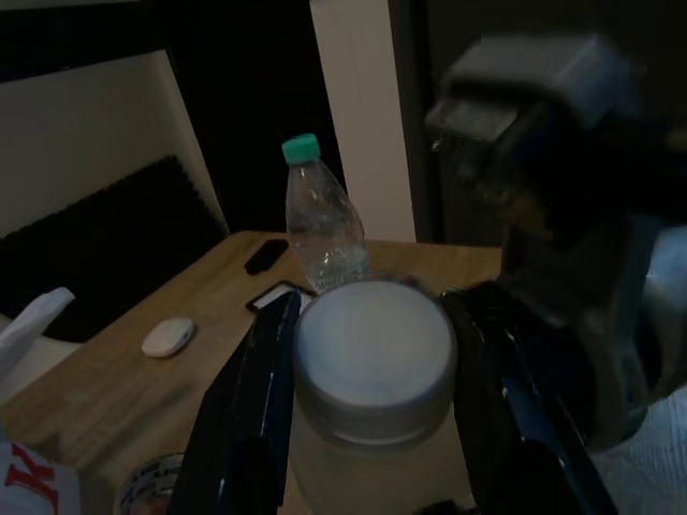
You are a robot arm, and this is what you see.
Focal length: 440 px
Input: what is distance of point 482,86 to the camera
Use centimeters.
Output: 10.6 centimeters
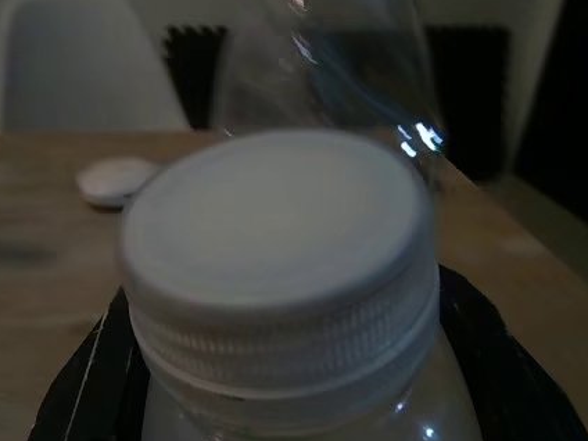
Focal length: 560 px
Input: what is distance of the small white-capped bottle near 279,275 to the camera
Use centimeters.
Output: 5.9 centimeters
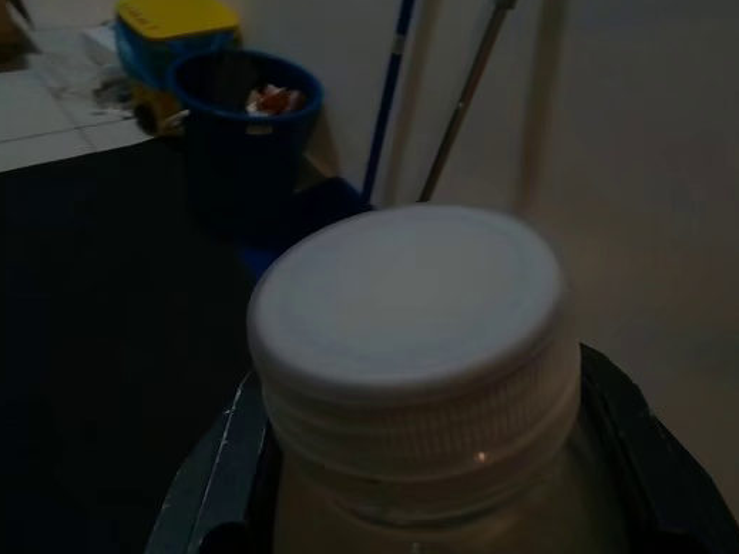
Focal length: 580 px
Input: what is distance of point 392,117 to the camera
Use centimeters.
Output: 98.6 centimeters
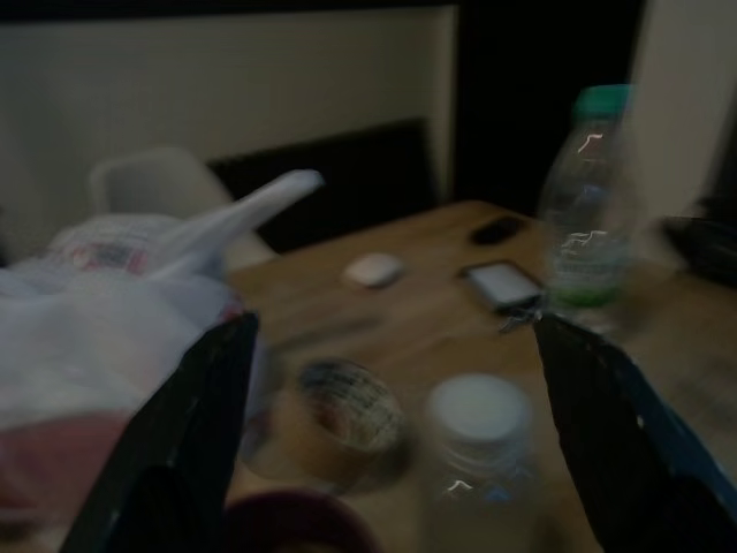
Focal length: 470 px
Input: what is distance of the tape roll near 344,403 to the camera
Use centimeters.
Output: 33.8 centimeters
